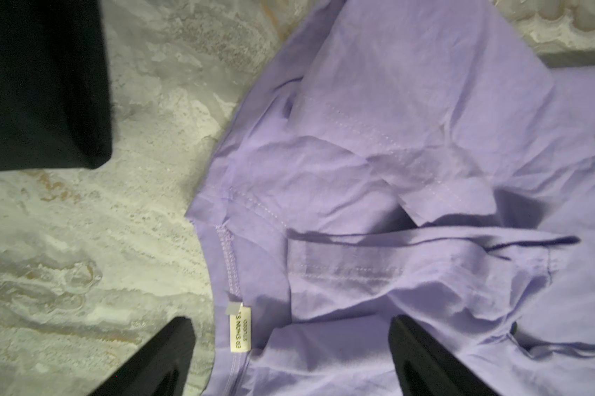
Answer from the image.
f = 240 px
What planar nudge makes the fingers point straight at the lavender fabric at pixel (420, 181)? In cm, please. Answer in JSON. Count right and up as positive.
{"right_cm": 7.9, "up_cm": 3.1}
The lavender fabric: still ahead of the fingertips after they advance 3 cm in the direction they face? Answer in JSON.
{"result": true}
